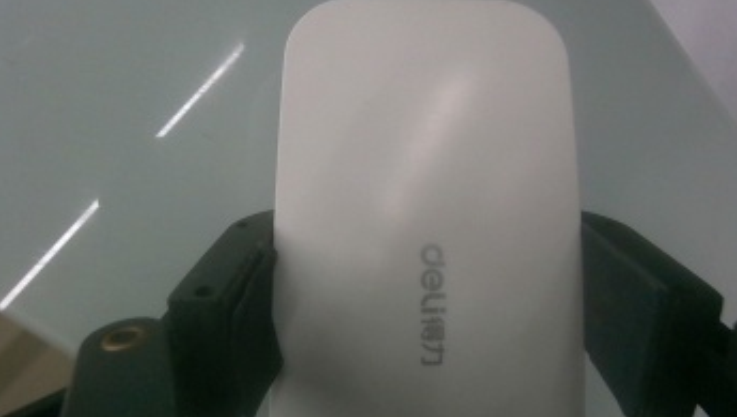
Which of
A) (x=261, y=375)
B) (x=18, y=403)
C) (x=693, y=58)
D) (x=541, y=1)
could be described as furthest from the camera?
(x=18, y=403)

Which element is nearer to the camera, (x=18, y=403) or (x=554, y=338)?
(x=554, y=338)

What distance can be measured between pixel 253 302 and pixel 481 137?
0.051 metres

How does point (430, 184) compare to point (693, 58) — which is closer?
point (430, 184)

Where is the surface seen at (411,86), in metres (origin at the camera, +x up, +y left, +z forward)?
(0.024, -0.008, 0.090)

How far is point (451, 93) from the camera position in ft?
0.294

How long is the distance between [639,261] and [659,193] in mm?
124

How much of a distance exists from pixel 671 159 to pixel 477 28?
0.134 m

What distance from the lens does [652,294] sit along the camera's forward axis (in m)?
0.067

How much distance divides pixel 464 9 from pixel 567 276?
0.056 m

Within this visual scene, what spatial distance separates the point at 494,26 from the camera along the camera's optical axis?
0.303 ft

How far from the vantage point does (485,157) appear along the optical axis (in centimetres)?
8.7

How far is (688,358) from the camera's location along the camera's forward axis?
66 millimetres

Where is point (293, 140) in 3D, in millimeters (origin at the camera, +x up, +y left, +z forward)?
(13, 14, 89)

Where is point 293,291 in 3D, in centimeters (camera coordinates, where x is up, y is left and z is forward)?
(-1.5, 1.4, 8.6)

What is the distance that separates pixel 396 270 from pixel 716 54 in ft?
1.087

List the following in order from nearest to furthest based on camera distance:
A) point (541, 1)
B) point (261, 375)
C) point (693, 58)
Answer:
point (261, 375)
point (541, 1)
point (693, 58)

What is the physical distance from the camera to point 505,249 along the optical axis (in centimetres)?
8.4

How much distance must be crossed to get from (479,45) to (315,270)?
0.054m

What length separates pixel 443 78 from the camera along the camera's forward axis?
0.090 m

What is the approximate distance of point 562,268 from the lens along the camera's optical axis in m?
0.085

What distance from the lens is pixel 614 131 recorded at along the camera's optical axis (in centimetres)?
16.7
